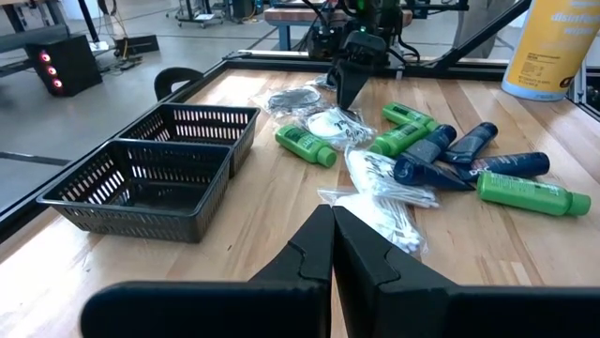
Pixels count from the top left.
Q: Which is closer to your fingertips, the white packet @ x=382, y=211 or the green tube @ x=519, y=192?
A: The white packet
